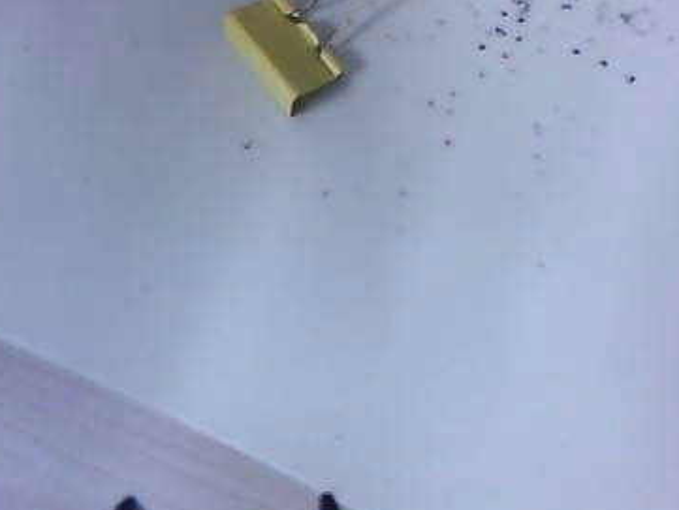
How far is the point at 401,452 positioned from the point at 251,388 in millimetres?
36

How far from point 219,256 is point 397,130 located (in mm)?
50

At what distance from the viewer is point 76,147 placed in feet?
0.657

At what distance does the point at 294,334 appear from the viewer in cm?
19.6

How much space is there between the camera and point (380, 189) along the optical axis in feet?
0.638

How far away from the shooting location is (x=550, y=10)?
0.629ft

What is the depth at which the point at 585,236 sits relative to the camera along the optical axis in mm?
191

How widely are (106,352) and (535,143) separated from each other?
109mm

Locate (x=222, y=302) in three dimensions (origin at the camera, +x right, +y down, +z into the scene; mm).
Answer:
(-27, 11, 197)

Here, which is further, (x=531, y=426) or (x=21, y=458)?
(x=21, y=458)

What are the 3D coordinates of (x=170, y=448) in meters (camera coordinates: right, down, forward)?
(-0.050, 0.057, 0.257)

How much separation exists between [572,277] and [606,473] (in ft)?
0.137

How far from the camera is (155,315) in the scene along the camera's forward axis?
19.8 cm

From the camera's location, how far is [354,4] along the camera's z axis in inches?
7.69

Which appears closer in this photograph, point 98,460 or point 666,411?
point 666,411

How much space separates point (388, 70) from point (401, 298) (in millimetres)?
52

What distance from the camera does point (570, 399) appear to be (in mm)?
191

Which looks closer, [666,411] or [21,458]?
[666,411]

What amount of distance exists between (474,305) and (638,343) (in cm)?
3.5

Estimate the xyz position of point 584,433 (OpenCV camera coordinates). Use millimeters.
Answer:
(52, 38, 190)

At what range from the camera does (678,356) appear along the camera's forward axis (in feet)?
0.619
